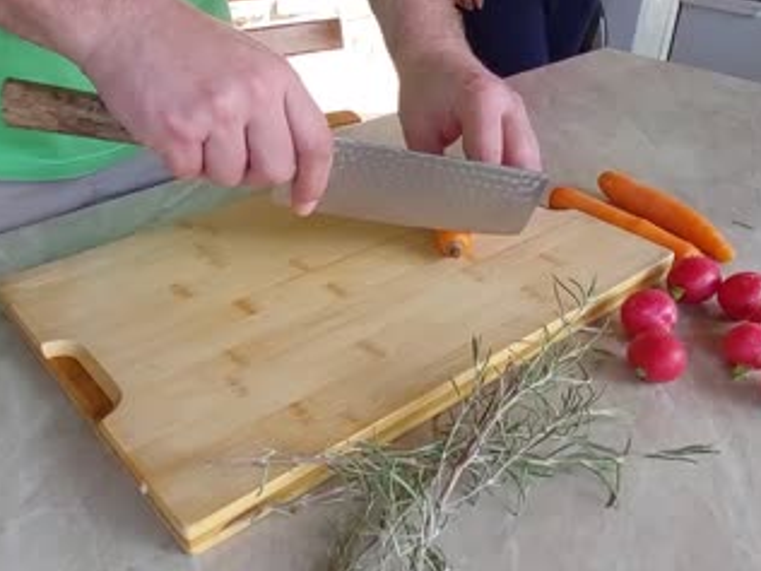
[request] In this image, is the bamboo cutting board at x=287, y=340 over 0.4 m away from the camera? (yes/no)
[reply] Yes
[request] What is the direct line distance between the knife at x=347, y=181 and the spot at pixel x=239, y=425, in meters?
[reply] 0.158 m
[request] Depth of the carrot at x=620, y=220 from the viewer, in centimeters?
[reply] 68.1 cm
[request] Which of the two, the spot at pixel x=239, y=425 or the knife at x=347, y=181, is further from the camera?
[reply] The knife at x=347, y=181
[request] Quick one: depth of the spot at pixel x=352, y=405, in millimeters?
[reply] 521 mm
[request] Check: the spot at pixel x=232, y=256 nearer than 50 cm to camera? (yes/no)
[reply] No
